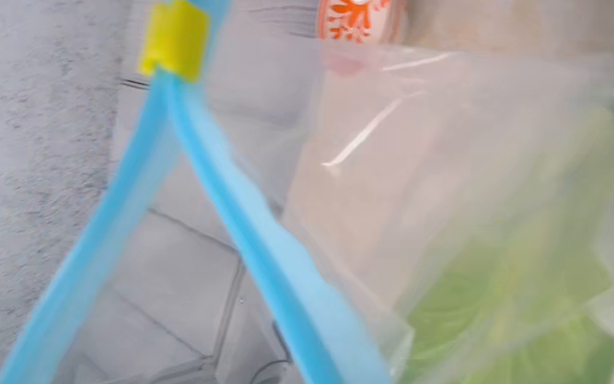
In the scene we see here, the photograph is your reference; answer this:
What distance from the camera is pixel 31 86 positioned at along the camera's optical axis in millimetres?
509

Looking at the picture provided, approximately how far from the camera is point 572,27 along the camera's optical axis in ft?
1.10

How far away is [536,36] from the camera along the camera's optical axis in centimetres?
35.8

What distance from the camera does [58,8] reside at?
0.48 meters

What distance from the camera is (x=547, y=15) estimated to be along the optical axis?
351 mm

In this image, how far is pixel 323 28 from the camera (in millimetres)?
503

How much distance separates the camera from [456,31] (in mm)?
423

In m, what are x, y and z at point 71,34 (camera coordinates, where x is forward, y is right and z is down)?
(0.499, -0.225, -0.144)

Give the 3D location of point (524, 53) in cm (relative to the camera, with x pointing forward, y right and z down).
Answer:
(36.8, 17.6, -10.3)

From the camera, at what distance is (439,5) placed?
437 millimetres

